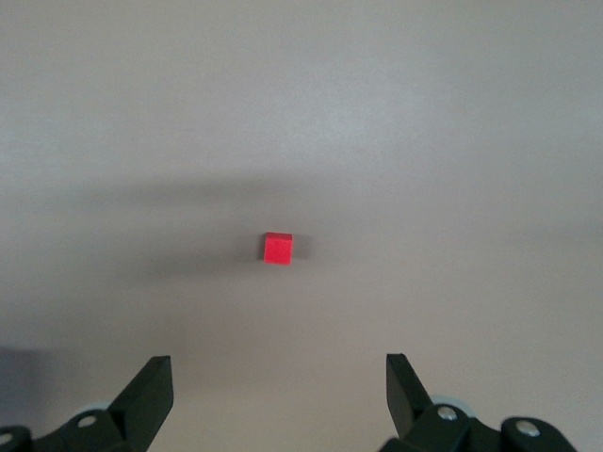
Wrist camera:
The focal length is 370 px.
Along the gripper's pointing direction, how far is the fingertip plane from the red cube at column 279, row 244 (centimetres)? 32.4 centimetres
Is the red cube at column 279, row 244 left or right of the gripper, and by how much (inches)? 0.7 inches to the left
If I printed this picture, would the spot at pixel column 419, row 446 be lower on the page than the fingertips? yes
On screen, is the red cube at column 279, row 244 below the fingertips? no
